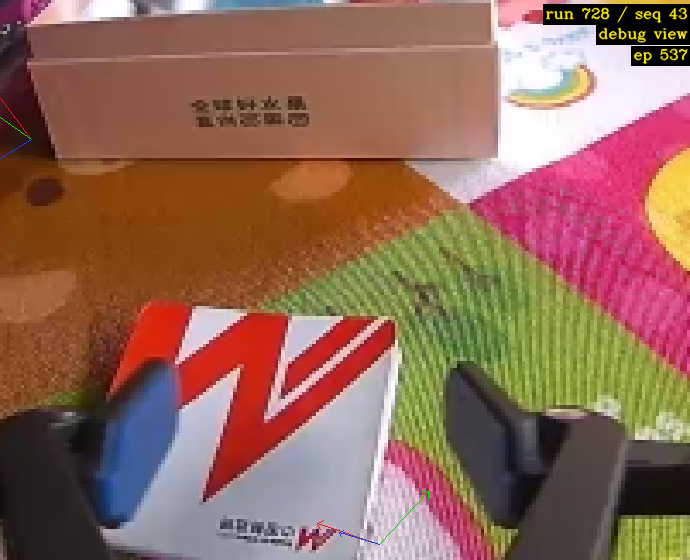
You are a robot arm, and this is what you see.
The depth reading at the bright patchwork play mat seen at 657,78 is 352 mm.
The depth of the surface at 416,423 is 217 mm.
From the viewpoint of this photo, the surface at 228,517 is 190 mm away.
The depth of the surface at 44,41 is 296 mm.
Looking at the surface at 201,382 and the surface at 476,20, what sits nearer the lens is the surface at 201,382.
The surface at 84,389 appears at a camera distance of 234 mm.
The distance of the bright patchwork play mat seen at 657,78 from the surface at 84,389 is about 300 mm.
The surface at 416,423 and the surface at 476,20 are 150 mm apart.
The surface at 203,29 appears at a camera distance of 285 mm.
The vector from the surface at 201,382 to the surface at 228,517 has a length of 44 mm.
